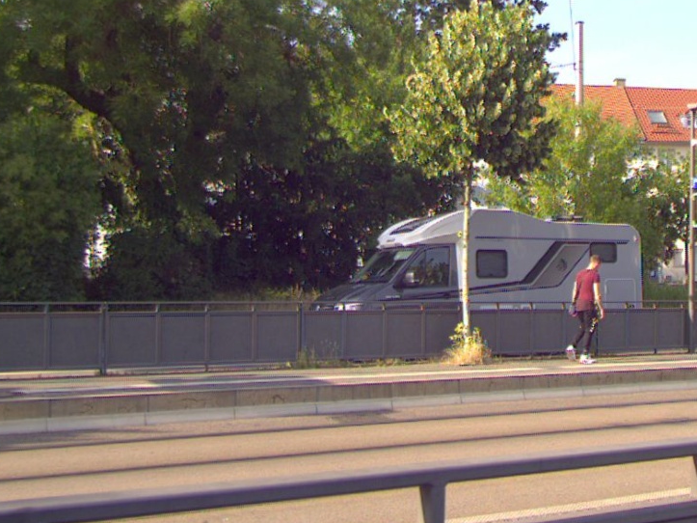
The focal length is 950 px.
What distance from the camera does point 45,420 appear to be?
1009 cm

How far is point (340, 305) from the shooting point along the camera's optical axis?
48.1 feet

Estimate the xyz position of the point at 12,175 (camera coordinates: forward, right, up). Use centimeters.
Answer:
(1959, -667, 166)

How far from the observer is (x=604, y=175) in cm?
3160

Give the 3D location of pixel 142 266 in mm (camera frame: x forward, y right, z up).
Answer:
(24145, -5077, -129)

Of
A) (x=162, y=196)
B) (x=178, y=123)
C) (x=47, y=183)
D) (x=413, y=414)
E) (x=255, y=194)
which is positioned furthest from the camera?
(x=255, y=194)

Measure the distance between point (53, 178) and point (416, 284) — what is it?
911 centimetres

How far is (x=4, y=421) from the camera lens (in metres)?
9.90

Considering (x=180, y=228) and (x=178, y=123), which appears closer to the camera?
(x=178, y=123)

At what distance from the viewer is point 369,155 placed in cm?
3470

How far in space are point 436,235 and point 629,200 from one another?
608 inches

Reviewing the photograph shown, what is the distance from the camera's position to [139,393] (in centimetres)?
1060

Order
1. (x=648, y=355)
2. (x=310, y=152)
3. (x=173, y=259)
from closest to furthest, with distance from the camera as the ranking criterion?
(x=648, y=355) → (x=173, y=259) → (x=310, y=152)

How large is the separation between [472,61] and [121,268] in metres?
12.2

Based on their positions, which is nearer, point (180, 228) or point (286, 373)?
point (286, 373)

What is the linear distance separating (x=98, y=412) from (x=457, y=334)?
659cm

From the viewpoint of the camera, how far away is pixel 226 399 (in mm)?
10923

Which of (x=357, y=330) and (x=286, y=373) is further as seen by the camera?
(x=357, y=330)

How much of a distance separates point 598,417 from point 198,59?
16.5m

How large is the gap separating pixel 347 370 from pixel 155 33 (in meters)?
13.0

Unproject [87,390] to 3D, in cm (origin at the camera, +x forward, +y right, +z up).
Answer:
(1034, -275, -131)

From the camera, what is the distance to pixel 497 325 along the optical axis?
1602 cm

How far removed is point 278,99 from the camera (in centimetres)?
2504
